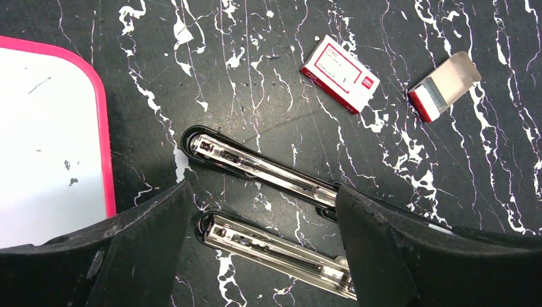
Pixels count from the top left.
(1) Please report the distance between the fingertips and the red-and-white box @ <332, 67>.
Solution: 15.5 centimeters
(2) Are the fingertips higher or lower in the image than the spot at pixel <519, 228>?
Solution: higher
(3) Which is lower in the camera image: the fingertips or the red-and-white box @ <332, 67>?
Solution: the fingertips
